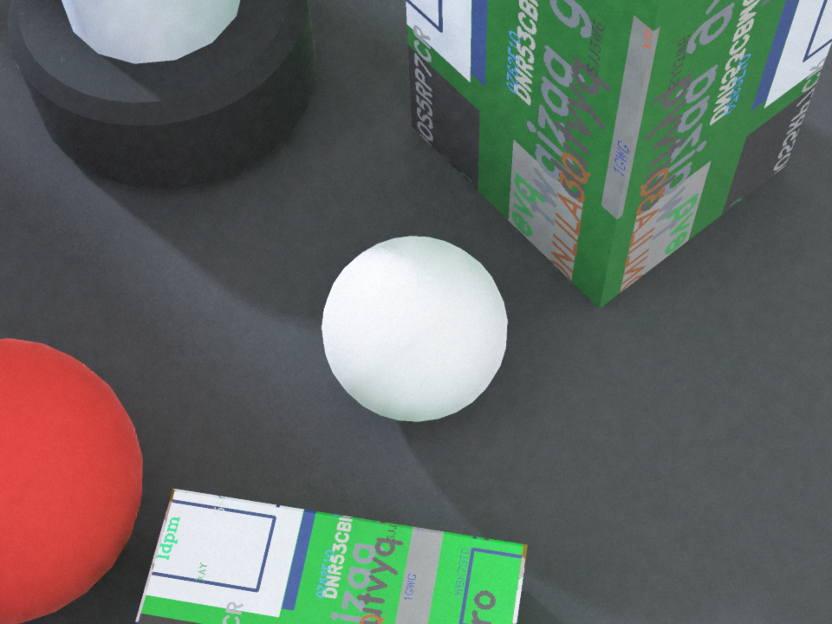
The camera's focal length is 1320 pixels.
please estimate depth for the point at (417, 112)
Give it in cm.

35.1 centimetres

the ball at (414, 328) further than 43 centimetres from cam

nope

How far apart, point to point, are the point at (587, 243) and the ball at (414, 328) (cm)?

5.5 centimetres

What is the distance between the camera and the point at (627, 574) (cm)?

29.9 centimetres

